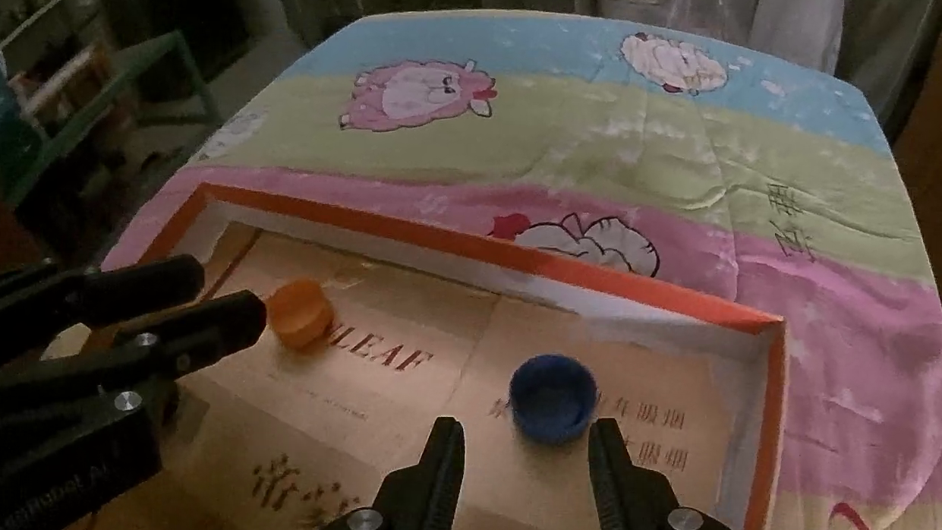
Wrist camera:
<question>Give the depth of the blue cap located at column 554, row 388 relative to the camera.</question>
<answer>Roughly 162 mm.</answer>
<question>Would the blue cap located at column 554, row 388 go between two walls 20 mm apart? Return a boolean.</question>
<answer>False</answer>
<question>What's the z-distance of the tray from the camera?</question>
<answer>Roughly 179 mm.</answer>
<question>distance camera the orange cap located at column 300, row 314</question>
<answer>Roughly 185 mm.</answer>
